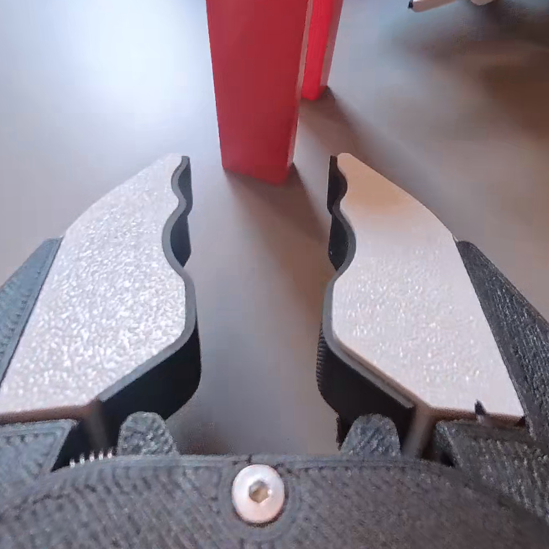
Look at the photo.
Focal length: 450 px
How far into the scene is the surface at x=480, y=157, counting from the camera? The estimated depth of the surface at x=480, y=157 from the camera is 19.8 cm.
How far into the scene is the surface at x=136, y=378, counting from the camera? The estimated depth of the surface at x=136, y=378 from the camera is 6.9 cm.
How far into the scene is the surface at x=192, y=308, counting from the camera? The estimated depth of the surface at x=192, y=308 from the camera is 7.9 cm.
How far into the scene is the surface at x=186, y=240, counting from the camera? The estimated depth of the surface at x=186, y=240 from the camera is 10.8 cm.
How far into the scene is the surface at x=405, y=321, counting from the camera? The estimated depth of the surface at x=405, y=321 from the camera is 7.9 cm.
